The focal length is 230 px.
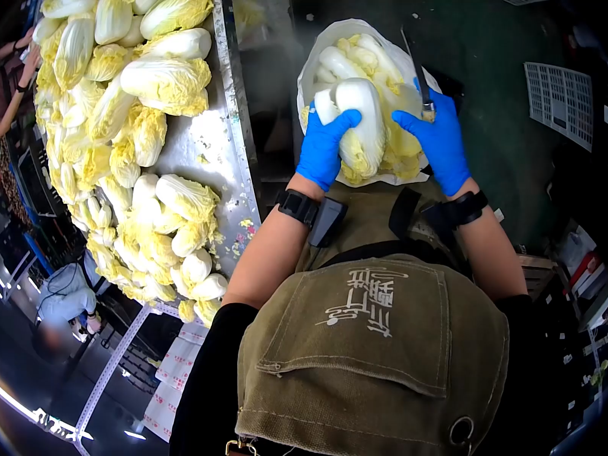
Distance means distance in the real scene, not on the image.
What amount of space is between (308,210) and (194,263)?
39.4cm

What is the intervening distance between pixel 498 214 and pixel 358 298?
59.09 inches

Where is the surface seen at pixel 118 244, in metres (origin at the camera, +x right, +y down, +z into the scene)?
(-0.651, 0.056, 0.628)

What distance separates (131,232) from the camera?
50.0 cm

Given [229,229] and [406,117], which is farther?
[229,229]

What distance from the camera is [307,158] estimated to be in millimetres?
316

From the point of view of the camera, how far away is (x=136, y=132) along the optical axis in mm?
340

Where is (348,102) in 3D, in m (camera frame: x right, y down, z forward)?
(0.060, -0.165, 0.272)

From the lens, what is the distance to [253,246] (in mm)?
326

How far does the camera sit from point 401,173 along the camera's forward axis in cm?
51.5

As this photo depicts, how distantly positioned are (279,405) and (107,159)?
56.5 cm

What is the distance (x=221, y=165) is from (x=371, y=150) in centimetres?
28.7

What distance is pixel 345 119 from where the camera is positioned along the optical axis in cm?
27.9

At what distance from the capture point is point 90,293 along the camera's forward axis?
0.754 metres

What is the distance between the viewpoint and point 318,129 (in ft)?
1.009

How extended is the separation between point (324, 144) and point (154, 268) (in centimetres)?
65.9

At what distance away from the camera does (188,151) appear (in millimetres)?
429

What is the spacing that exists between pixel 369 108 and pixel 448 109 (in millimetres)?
120

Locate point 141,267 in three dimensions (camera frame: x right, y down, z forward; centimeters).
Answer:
(-55.4, 13.6, 65.3)
